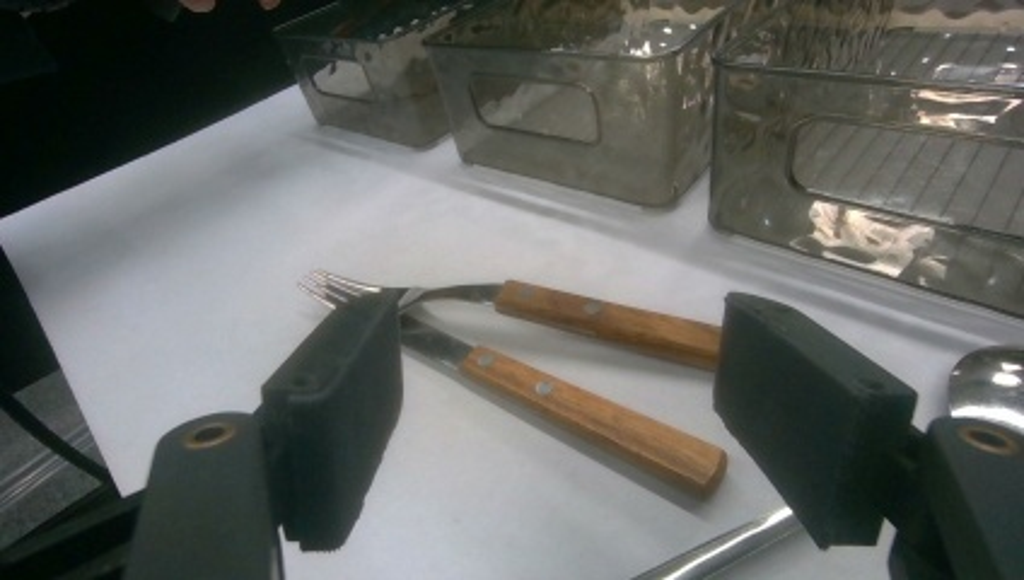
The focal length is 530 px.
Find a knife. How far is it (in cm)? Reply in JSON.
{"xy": [667, 453], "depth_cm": 15.5}
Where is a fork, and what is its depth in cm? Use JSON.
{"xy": [677, 339], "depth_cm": 18.2}
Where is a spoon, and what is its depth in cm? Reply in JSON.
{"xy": [986, 378], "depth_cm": 16.3}
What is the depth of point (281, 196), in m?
0.359
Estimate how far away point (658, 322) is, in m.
0.189
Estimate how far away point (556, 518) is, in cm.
15.9
